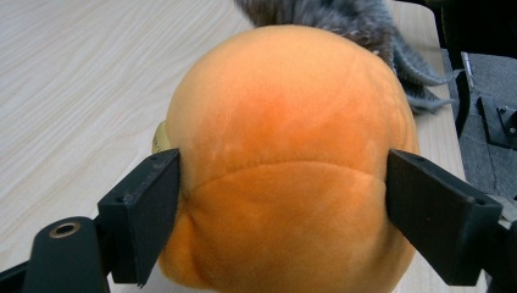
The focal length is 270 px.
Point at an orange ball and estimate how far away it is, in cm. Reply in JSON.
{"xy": [287, 153], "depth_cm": 7.9}
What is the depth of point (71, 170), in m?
0.18
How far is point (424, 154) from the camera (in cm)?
19.8
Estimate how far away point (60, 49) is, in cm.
27.8
